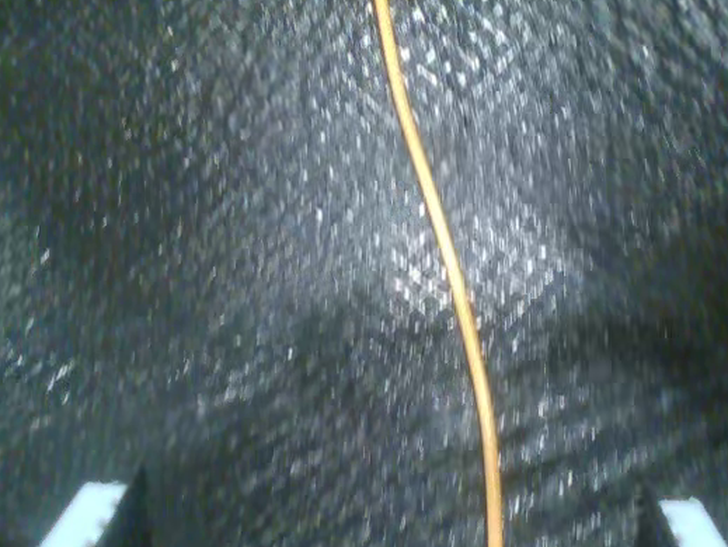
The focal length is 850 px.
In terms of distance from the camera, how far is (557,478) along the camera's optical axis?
35.4 cm

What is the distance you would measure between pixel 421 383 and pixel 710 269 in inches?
5.32

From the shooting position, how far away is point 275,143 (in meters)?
0.387

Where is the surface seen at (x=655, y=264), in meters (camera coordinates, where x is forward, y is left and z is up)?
(0.370, -0.127, 0.004)

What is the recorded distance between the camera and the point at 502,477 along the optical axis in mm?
355

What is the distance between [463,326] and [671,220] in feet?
0.338

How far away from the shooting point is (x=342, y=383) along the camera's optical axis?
36.6 centimetres

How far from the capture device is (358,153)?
1.261 feet

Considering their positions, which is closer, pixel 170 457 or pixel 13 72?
pixel 170 457

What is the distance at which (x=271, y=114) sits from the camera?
15.32 inches

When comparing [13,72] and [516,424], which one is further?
[13,72]

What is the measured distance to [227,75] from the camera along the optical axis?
39.3cm

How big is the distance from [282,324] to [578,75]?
173 millimetres

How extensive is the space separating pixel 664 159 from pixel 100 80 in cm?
25.6

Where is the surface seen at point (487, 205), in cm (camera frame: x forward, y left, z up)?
(37.9, -5.5, 3.0)

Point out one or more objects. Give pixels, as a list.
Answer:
- cable [457, 295]

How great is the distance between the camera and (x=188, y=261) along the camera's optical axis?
0.380 meters
